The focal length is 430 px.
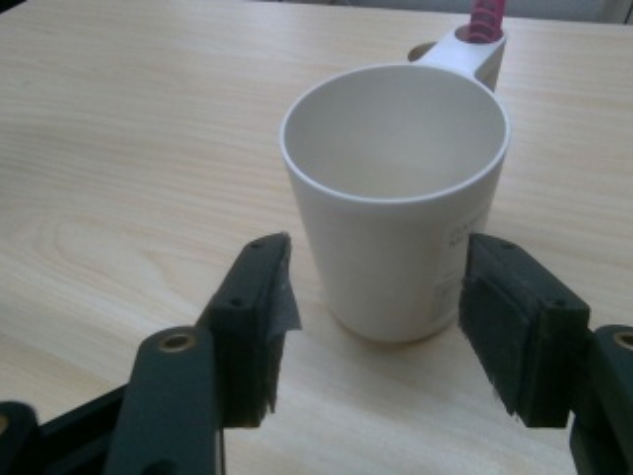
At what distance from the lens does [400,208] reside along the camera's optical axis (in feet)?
0.402

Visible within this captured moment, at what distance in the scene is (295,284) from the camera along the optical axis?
227 mm

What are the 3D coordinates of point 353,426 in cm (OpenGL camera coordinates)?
(1.5, -7.8, -17.6)

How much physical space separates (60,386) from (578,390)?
0.725ft

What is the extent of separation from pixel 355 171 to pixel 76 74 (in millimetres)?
364

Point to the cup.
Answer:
(392, 198)

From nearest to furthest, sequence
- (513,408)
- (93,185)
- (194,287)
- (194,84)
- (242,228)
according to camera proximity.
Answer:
1. (513,408)
2. (194,287)
3. (242,228)
4. (93,185)
5. (194,84)

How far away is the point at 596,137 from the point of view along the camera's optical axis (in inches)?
10.44

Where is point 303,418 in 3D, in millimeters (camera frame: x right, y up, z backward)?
(-5, -76, -181)

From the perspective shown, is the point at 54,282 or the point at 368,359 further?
the point at 54,282

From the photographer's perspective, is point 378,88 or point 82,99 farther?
point 82,99

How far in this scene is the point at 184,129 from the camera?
1.099 feet

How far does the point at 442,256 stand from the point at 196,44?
38.3cm

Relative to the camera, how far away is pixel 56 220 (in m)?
0.288

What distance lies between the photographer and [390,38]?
38.6 centimetres

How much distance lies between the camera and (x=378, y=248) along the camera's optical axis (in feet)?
0.457

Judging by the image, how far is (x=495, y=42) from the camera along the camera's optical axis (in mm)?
167

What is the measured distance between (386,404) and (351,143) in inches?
4.38
